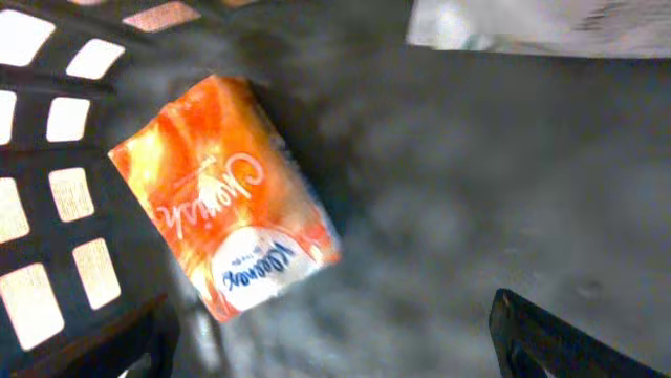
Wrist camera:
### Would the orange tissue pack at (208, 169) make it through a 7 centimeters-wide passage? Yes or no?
yes

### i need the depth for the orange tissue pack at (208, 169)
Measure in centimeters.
11.0 centimeters

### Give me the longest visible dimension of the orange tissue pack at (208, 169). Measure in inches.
2.8 inches

